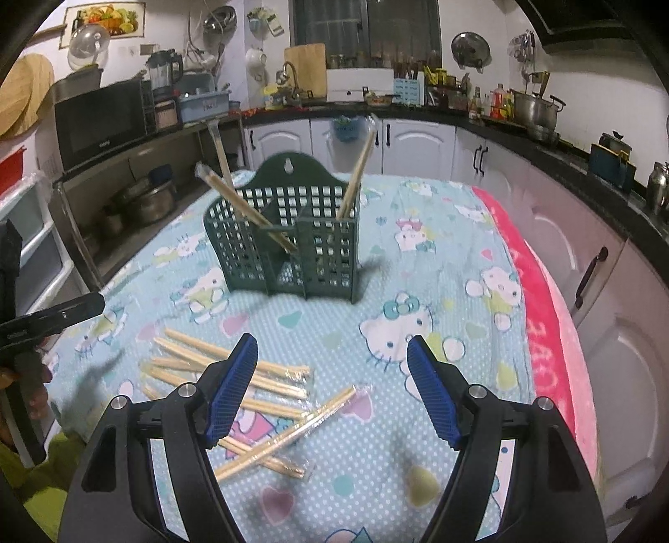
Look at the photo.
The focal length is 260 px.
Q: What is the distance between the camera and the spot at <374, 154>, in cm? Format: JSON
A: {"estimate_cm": 133.0}
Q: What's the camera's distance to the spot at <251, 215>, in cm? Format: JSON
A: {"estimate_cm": 25.5}
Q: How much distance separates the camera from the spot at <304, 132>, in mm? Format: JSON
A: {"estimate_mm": 1320}
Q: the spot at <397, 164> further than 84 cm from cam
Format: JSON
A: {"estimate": true}
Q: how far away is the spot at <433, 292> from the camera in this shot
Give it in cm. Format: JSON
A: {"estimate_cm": 30.7}
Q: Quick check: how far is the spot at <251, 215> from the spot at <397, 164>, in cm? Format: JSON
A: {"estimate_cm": 130.5}
